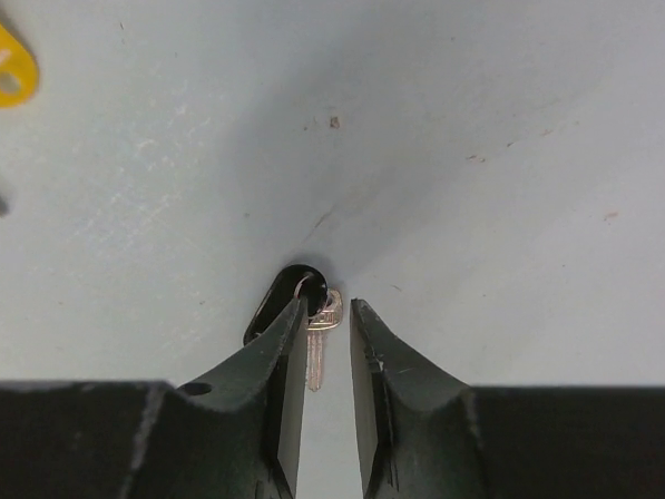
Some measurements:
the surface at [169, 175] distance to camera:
15.4 cm.
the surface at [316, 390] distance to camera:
20.0 cm.
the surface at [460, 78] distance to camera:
16.1 cm.
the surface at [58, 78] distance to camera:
13.7 cm.
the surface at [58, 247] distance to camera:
15.6 cm.
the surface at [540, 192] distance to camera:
18.4 cm.
